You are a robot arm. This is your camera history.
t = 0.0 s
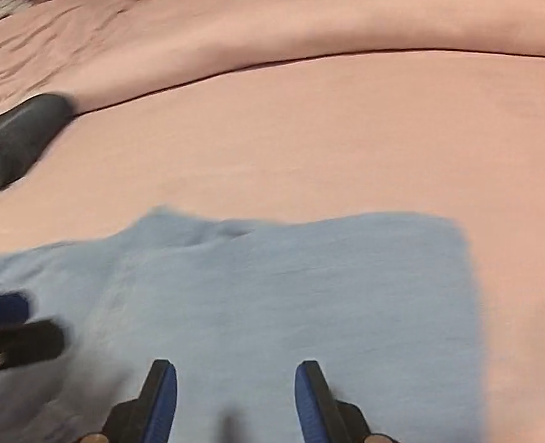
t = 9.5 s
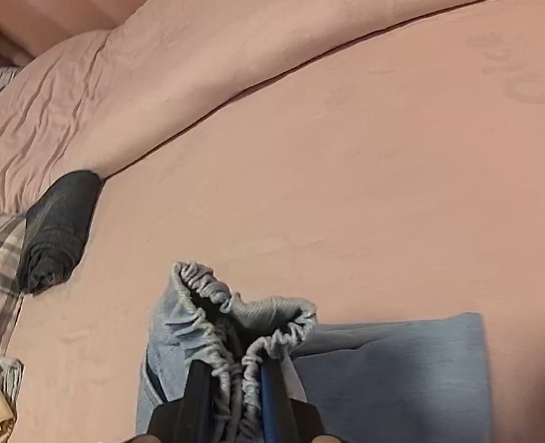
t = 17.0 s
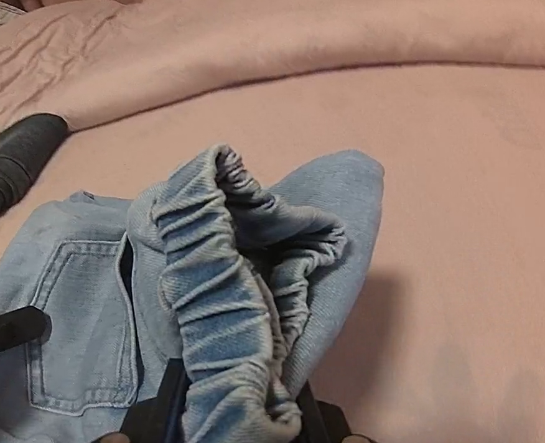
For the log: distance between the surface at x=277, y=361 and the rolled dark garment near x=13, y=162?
0.660m
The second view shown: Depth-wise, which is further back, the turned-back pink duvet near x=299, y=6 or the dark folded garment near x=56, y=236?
The dark folded garment
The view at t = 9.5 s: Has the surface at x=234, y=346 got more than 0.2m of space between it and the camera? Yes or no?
No
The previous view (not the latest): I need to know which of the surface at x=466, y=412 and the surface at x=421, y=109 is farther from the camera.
The surface at x=421, y=109
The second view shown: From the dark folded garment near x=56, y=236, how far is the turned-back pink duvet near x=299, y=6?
0.554m
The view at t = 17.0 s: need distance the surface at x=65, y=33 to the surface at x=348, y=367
1.202m
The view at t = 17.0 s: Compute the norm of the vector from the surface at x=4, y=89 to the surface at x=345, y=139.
0.925m
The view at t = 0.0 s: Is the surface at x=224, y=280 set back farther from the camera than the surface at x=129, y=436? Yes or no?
Yes
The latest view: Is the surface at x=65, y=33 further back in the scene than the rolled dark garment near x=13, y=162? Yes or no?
Yes
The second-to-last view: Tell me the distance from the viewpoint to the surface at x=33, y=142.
0.908m
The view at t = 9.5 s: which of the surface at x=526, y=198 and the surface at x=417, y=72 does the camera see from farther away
The surface at x=417, y=72
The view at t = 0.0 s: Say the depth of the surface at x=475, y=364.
0.151m
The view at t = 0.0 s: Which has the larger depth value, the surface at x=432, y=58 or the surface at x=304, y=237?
The surface at x=432, y=58
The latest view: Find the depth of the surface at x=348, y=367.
0.198m
